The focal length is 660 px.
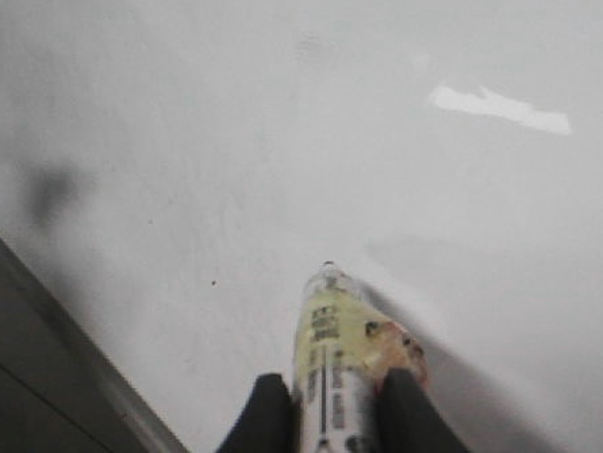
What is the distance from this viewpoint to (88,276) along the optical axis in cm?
40.9

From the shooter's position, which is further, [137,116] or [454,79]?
[137,116]

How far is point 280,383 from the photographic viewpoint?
4.27 inches

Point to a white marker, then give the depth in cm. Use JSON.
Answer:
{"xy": [330, 326], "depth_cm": 12.8}

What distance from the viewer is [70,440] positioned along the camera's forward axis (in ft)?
4.041

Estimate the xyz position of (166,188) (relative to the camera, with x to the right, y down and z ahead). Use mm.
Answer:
(-64, -18, 319)

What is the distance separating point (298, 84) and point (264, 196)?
0.152ft

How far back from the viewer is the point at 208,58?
11.07 inches

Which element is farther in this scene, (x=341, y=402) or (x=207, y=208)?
(x=207, y=208)

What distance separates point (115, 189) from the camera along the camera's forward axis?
367mm

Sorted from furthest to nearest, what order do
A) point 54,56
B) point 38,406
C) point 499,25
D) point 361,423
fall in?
point 38,406
point 54,56
point 499,25
point 361,423

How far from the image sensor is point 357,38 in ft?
0.696

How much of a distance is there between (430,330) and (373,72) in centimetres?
8.2

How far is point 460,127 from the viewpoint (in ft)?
0.600

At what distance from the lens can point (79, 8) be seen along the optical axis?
1.269 feet

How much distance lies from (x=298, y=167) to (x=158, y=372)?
0.522ft

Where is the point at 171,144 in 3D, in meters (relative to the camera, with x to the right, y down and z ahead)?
(-0.061, -0.038, 0.313)

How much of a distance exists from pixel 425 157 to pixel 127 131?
0.202 metres
